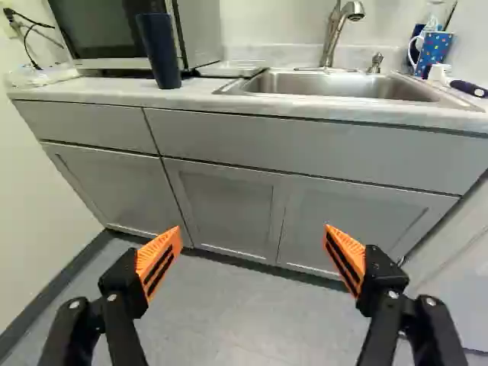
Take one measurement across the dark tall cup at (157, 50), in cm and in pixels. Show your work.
True size ≈ 7.7 cm
Endpoints: (146, 53), (175, 48)
Apparent size = √((175 − 146)² + (53 − 48)²) = 29 px
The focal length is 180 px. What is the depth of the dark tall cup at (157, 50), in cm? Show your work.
Distance from the camera = focal length × true size ÷ apparent size = 180 × 7.7 ÷ 29 = 47.8 cm
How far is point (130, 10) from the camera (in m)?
0.539
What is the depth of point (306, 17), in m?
0.767
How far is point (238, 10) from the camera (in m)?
0.805
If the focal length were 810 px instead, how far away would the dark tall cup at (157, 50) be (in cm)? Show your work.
Distance from the camera = focal length × true size ÷ apparent size = 810 × 7.7 ÷ 29 = 215.1 cm
